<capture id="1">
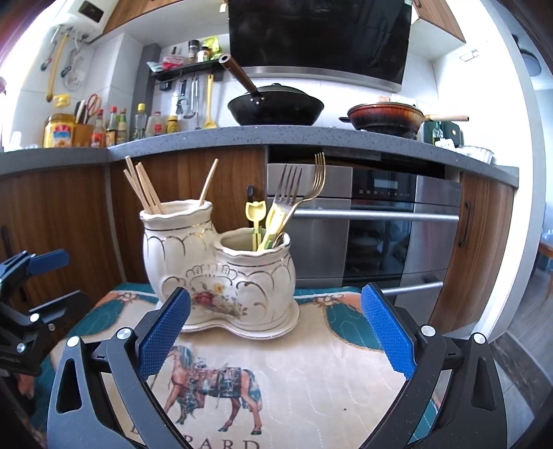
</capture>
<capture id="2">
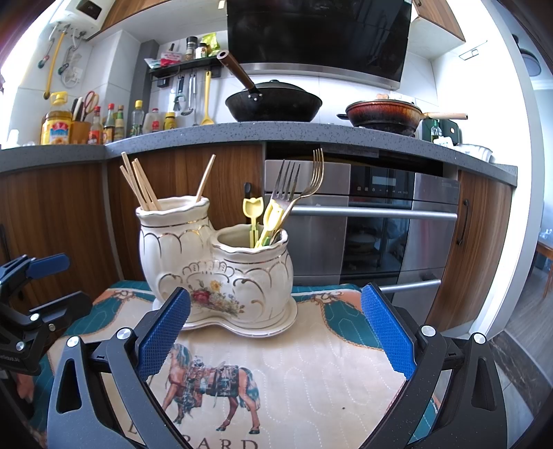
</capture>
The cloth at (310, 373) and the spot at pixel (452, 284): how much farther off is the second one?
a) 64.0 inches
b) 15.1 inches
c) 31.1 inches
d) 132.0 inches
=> b) 15.1 inches
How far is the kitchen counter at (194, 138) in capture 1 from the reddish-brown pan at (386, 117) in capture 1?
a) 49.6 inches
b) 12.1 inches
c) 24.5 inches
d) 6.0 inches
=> c) 24.5 inches
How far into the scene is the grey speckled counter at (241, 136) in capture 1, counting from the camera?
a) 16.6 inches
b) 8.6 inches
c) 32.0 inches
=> a) 16.6 inches
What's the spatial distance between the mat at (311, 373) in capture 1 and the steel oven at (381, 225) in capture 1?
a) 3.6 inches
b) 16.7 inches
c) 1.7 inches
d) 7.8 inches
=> b) 16.7 inches
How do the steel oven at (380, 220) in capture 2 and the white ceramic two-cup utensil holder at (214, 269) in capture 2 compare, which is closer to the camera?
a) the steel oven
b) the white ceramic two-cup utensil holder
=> b) the white ceramic two-cup utensil holder
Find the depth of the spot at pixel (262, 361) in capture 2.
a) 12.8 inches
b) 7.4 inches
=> b) 7.4 inches
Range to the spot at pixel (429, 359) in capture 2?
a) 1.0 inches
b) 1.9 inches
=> b) 1.9 inches
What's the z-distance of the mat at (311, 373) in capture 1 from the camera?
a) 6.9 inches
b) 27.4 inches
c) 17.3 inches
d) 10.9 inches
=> a) 6.9 inches
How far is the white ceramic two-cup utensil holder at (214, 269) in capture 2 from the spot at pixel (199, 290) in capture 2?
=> 1.2 inches
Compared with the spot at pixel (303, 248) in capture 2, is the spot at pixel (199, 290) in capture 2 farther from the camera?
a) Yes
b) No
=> b) No
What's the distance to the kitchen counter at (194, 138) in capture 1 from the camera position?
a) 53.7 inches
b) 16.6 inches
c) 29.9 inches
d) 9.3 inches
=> b) 16.6 inches
